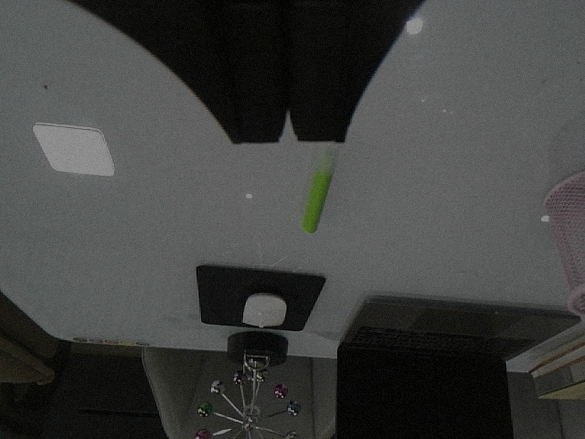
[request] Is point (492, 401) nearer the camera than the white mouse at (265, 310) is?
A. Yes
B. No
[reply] B. No
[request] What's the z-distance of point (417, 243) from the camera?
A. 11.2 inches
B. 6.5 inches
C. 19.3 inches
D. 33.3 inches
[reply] C. 19.3 inches
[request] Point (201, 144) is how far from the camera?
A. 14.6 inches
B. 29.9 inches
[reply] A. 14.6 inches
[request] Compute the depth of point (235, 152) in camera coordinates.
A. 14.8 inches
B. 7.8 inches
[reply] A. 14.8 inches
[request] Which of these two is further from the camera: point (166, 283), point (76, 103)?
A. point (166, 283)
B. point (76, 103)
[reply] A. point (166, 283)
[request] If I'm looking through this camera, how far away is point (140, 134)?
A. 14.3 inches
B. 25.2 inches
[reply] A. 14.3 inches
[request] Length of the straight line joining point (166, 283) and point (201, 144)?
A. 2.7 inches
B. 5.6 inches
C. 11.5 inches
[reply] C. 11.5 inches
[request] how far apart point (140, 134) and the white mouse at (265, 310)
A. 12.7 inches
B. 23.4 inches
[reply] A. 12.7 inches
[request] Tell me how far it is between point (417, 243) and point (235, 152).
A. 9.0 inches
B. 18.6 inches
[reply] A. 9.0 inches
